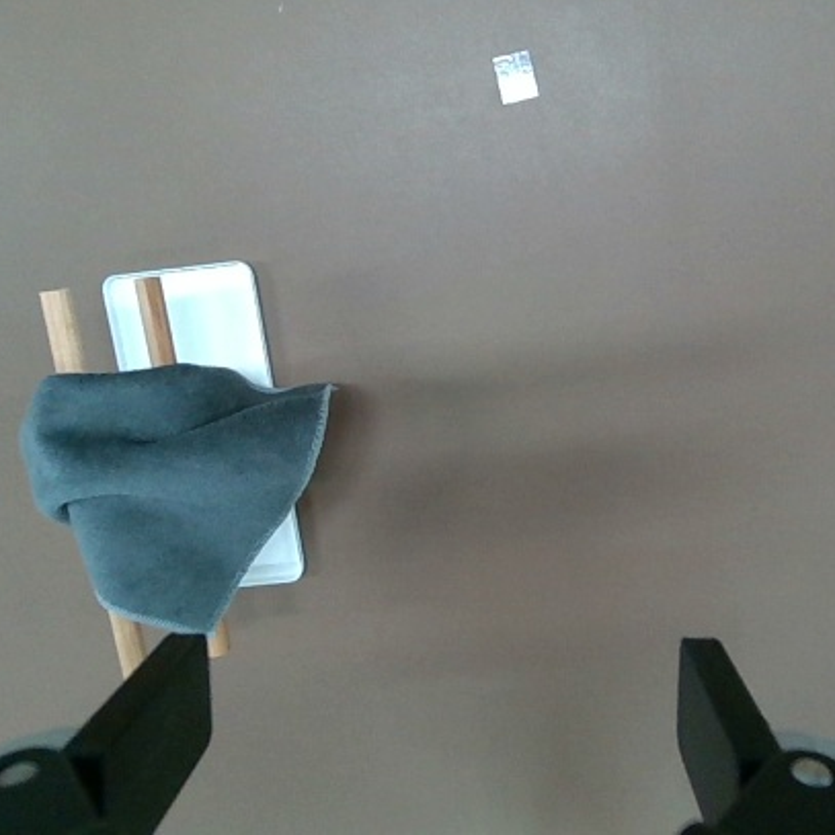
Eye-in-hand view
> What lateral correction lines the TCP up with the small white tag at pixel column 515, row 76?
right by 2.1cm
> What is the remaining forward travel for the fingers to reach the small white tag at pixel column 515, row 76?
38.1cm
